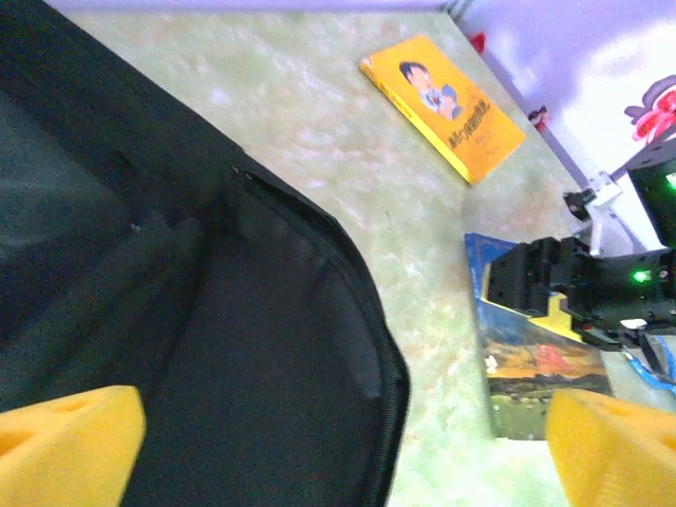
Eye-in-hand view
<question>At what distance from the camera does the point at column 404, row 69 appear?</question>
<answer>Around 539 mm</answer>
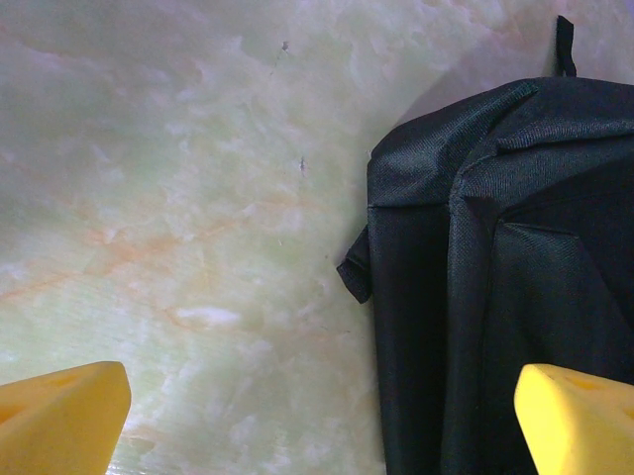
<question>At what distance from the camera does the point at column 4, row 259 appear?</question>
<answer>Around 143 mm</answer>
